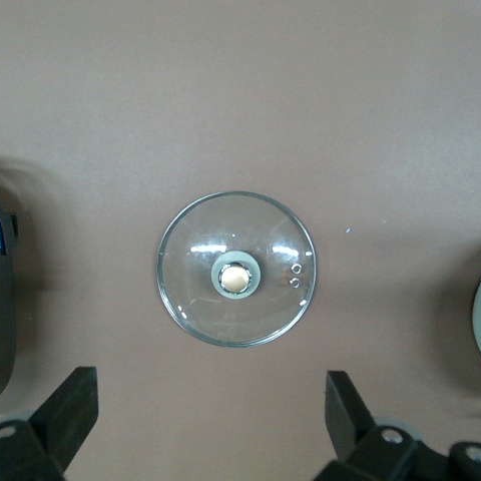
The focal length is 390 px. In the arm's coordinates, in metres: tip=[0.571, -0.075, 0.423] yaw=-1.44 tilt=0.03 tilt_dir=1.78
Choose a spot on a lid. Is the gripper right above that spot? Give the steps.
Lid: at (236, 258)
Going straight down, the gripper lands at: (238, 266)
Error right in the picture ~ -0.003 m
Error up in the picture ~ 0.009 m
Picture right, in the arm's axes = (cos(yaw), sin(yaw)) = (cos(-1.44), sin(-1.44)) = (0.130, -0.991)
Picture up, in the arm's axes = (-sin(yaw), cos(yaw)) = (0.991, 0.130)
Move = error right * picture right + error up * picture up = -0.003 * (0.130, -0.991) + 0.009 * (0.991, 0.130) = (0.009, 0.004) m
Goal = tip + move = (0.571, -0.075) + (0.009, 0.004) = (0.580, -0.071) m
Length of the move = sqrt(0.009**2 + 0.004**2) = 0.010 m
Lined up (within 0.02 m)? 0.010 < 0.02, so yes
